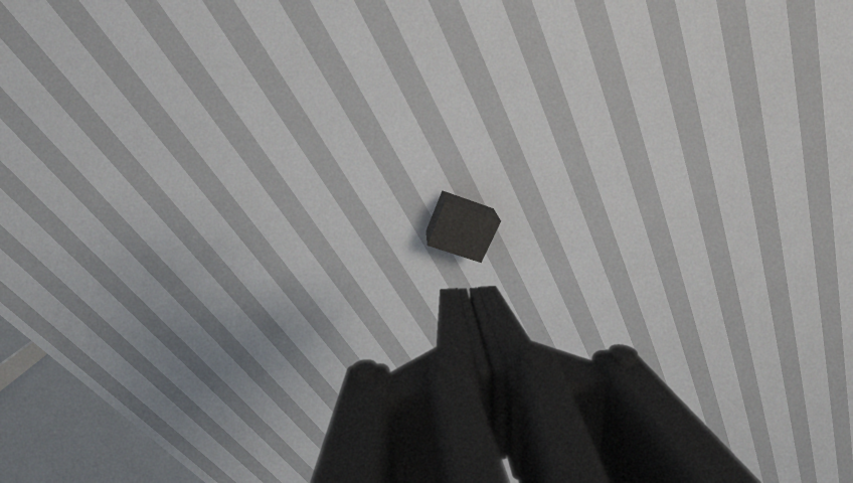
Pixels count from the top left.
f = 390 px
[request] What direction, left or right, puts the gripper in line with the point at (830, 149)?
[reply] right
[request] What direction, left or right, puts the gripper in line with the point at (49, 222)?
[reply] left
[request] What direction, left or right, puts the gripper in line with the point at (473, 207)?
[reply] right
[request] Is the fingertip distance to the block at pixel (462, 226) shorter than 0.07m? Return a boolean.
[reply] false
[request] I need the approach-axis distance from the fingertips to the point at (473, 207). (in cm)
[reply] 11.8cm
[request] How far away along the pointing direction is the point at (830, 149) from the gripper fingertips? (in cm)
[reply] 13.5cm
